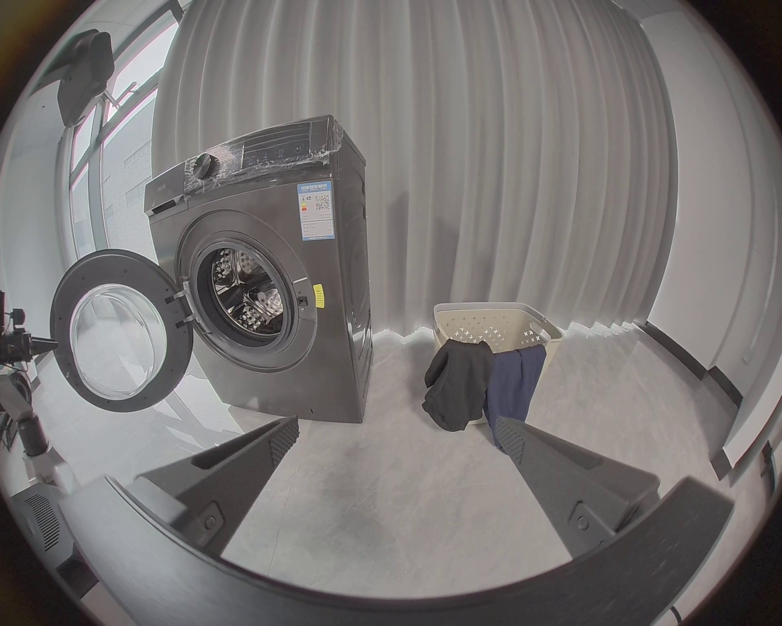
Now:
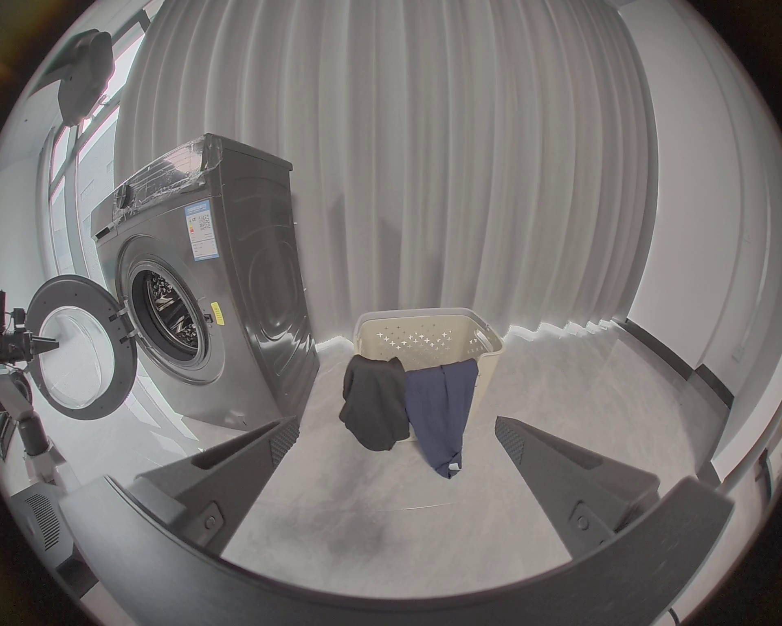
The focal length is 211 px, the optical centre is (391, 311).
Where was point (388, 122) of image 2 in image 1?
[449, 128]
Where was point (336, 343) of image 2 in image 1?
[385, 336]
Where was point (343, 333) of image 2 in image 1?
[391, 326]
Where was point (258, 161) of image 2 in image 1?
[353, 152]
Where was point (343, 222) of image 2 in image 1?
[405, 219]
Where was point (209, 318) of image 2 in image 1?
[304, 301]
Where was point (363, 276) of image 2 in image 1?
[418, 272]
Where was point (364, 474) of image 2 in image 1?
[435, 456]
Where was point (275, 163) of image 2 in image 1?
[359, 156]
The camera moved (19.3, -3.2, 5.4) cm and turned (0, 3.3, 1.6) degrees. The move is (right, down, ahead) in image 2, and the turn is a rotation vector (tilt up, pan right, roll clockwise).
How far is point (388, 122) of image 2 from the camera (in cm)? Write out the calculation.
Match in image 1: (449, 128)
Lens distortion: too large to triangulate
Depth ≈ 66.0 cm
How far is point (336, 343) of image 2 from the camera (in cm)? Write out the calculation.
Match in image 1: (385, 336)
Lens distortion: small
Without the rotation = (385, 336) rotated by (0, -3.3, -1.6) degrees = (374, 336)
Shift in x = 374 − 336 = 38 px
Pixels from centre = 374 − 391 = -17 px
Depth = (focal length × move right − pixels from centre × move ahead) / shift = (211 × 19.3 − (-17) × 5.4) / 38 = (4072.3 − (-91.8)) / 38 = 4164.1 / 38 = 109.6 cm
